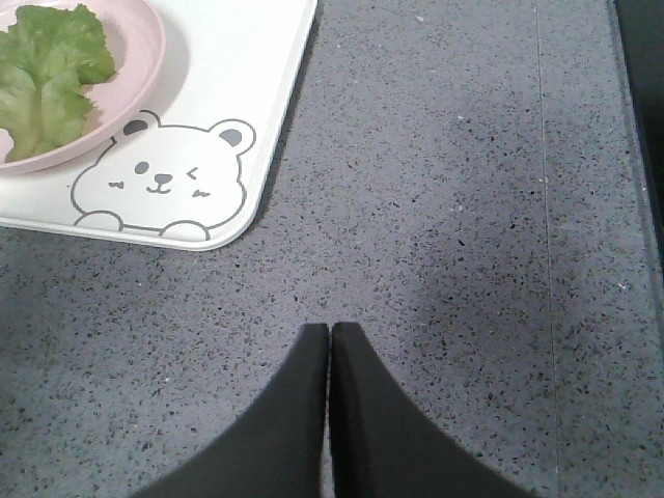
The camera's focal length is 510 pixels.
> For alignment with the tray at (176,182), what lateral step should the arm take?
3.9 in left
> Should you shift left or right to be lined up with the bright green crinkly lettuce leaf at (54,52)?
Left
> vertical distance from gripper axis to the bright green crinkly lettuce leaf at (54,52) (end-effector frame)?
2.3 in up
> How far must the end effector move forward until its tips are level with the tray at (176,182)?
About 8.9 in
